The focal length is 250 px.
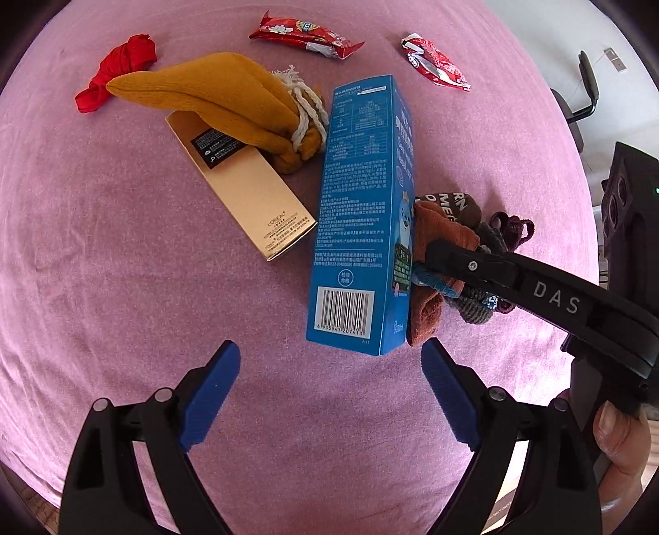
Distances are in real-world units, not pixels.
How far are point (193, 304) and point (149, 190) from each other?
0.092 meters

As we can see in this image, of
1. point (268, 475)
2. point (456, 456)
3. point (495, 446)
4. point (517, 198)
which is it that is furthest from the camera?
point (517, 198)

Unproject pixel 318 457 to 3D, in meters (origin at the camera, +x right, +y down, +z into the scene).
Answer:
(-0.010, 0.147, 0.164)

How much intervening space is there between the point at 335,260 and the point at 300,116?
0.096m

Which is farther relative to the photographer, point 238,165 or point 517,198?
point 517,198

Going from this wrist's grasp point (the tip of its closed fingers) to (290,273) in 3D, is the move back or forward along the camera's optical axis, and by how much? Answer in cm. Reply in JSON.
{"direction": "forward", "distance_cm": 3.7}

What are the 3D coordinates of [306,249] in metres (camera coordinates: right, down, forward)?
(-0.016, -0.017, 0.170)

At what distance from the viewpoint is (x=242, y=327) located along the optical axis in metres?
0.158

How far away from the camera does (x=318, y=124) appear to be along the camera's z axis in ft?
0.469

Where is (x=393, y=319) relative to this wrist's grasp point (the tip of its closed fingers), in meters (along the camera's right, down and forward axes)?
(0.033, -0.012, -0.004)

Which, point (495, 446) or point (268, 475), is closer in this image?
point (495, 446)

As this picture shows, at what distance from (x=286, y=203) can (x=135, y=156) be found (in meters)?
0.142

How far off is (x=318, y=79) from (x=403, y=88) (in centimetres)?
8.6

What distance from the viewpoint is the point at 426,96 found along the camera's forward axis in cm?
20.0

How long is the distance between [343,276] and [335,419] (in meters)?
0.117

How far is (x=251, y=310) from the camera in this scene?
16.0cm

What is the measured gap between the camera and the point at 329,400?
0.170 metres

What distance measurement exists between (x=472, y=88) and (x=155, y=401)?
40.1 cm

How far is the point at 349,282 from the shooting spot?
0.414ft

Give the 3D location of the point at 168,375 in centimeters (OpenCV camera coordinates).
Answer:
(-11.6, 7.3, 14.4)

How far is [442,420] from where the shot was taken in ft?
0.625

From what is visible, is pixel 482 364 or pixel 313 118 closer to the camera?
pixel 313 118

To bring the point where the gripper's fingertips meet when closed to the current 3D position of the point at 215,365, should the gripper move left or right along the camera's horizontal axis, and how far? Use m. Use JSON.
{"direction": "left", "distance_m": 0.044}

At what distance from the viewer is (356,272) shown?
0.125 metres

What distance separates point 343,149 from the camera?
0.446ft

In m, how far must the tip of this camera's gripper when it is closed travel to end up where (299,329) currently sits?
0.041

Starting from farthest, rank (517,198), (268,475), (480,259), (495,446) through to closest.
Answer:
(517,198)
(268,475)
(480,259)
(495,446)
